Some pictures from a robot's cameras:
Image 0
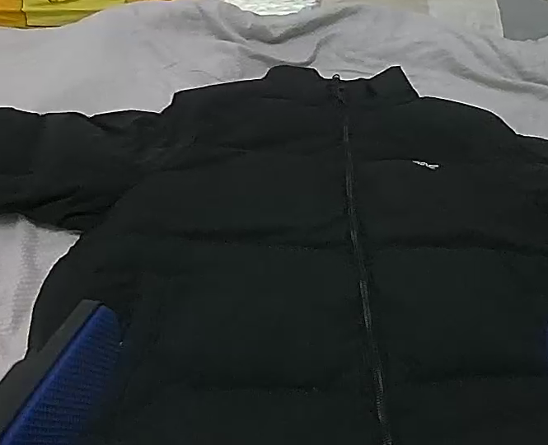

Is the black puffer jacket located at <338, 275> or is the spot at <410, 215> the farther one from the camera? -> the spot at <410, 215>
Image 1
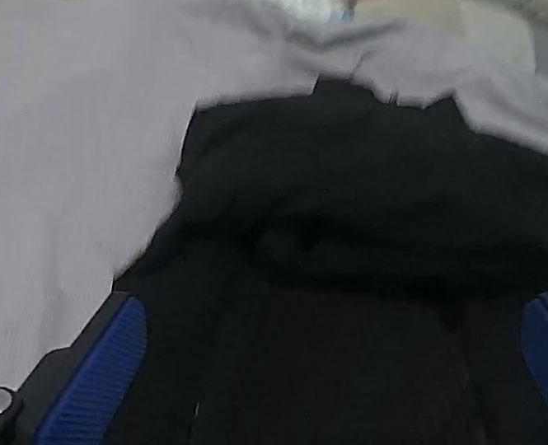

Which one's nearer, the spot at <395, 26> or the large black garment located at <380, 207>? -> the large black garment located at <380, 207>
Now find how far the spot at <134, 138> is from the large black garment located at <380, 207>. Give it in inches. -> 11.7 inches
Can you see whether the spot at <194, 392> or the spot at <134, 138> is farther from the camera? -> the spot at <134, 138>
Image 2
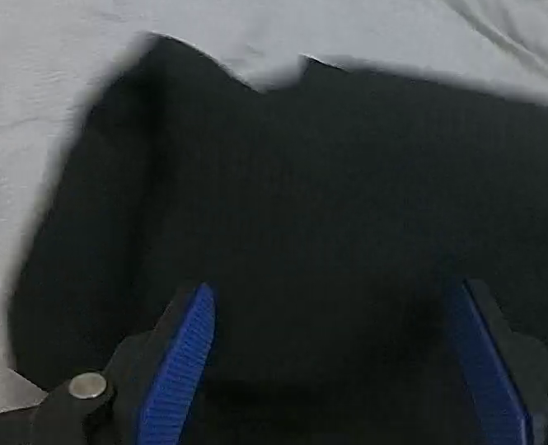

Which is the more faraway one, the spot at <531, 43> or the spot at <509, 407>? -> the spot at <531, 43>
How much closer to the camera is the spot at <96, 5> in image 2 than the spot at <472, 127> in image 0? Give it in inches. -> 8.1 inches
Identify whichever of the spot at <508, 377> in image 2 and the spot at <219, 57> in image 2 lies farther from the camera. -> the spot at <219, 57> in image 2
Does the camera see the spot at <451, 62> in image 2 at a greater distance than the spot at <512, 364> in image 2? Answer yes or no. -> yes
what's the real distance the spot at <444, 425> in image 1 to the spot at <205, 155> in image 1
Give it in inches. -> 13.1 inches
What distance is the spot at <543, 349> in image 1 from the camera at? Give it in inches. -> 3.8 inches
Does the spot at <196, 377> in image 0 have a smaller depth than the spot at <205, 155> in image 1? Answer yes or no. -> yes
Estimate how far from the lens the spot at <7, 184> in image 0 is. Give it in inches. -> 20.6 inches
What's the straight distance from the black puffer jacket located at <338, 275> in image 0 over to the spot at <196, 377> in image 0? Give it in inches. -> 6.3 inches
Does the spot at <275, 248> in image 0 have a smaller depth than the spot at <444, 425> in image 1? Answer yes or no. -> no
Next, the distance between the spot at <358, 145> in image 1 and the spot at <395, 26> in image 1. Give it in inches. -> 16.9 inches
